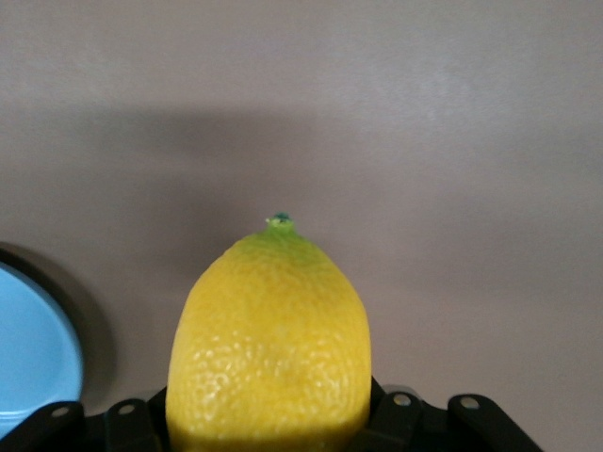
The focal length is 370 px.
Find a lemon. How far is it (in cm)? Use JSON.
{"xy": [270, 360], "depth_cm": 8.8}
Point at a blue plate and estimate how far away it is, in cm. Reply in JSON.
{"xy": [40, 350], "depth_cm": 31.6}
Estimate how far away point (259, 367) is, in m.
0.087
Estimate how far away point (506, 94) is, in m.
0.255
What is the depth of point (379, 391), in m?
0.116
